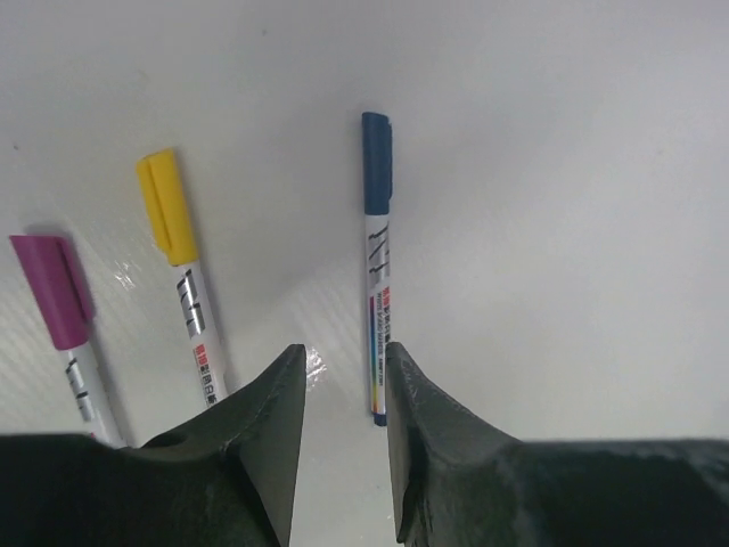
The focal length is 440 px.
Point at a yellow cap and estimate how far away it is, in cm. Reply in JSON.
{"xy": [166, 205], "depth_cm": 15.8}
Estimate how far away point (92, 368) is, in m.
0.162
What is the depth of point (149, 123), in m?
0.159
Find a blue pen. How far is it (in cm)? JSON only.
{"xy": [378, 262], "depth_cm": 20.1}
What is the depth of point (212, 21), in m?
0.161
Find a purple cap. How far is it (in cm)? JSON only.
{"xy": [52, 288], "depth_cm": 14.9}
